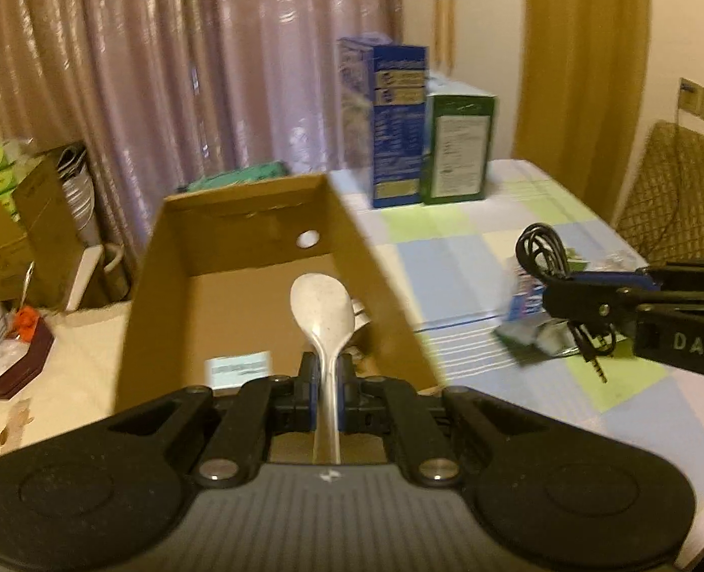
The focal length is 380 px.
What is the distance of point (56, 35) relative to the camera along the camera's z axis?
0.864 m

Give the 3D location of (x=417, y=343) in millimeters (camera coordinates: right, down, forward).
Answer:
(44, 38, 248)

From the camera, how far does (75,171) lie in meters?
1.055

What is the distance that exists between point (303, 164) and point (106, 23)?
3.464 ft

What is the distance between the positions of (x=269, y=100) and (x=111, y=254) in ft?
3.094

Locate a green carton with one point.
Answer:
[459,150]

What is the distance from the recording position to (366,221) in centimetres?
60.2

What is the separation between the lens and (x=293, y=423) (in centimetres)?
9.6

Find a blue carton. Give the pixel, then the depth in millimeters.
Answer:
(396, 125), 540 millimeters

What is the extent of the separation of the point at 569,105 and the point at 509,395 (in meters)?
0.785

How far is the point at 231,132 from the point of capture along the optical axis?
1369 millimetres

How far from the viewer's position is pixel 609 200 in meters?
0.987

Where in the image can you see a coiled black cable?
[542,251]

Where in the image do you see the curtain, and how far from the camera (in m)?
[182, 74], 1.151 m

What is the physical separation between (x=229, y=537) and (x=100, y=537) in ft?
0.066

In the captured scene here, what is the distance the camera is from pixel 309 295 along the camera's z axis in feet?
0.592

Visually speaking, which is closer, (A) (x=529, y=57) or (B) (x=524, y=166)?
(A) (x=529, y=57)

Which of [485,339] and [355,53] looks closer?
[485,339]

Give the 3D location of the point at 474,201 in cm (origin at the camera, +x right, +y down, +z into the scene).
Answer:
(22.6, -15.4, 65.5)

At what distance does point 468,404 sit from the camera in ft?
0.281

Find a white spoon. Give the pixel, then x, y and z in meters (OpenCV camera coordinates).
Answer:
[324, 319], at (-0.012, 0.015, 0.166)

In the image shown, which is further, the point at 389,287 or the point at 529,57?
the point at 529,57

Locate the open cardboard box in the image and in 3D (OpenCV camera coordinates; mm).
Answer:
(252, 231), at (-128, -70, 470)
